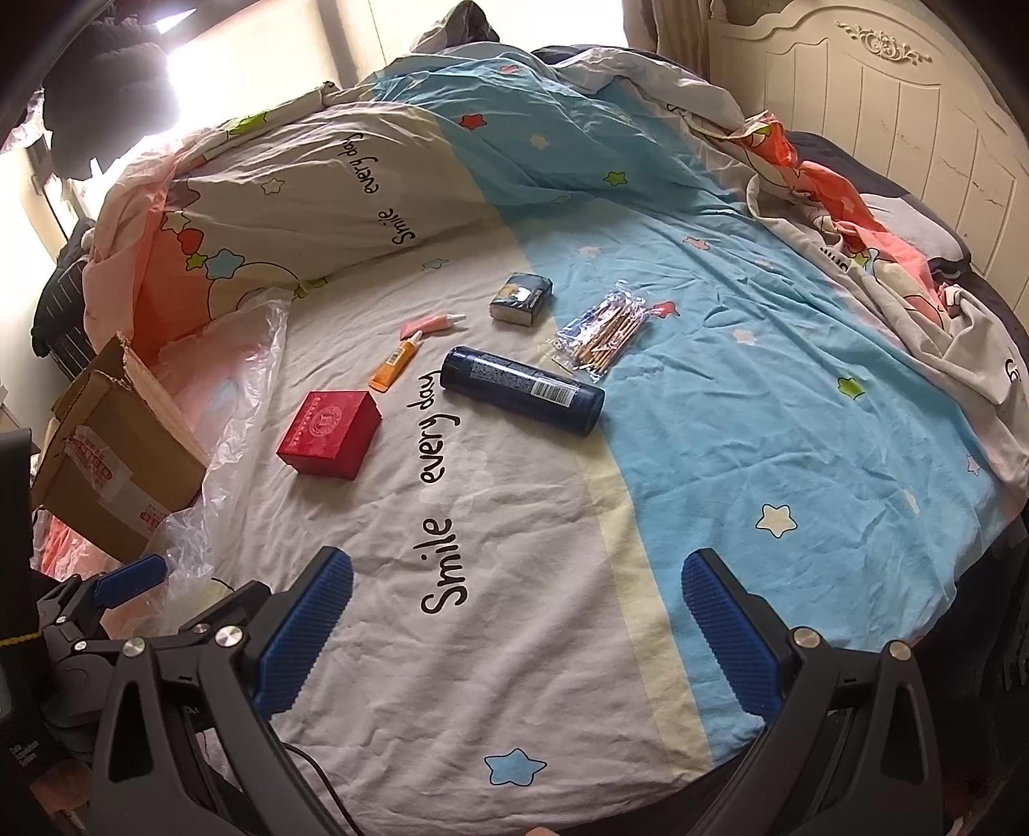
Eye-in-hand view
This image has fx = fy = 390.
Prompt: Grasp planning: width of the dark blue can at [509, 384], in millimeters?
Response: 37 millimeters

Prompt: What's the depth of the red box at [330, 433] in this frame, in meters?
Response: 0.286 meters

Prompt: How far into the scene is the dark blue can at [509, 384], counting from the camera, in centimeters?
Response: 29.9 centimeters

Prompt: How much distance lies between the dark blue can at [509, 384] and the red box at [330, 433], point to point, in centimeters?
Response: 14.6 centimeters

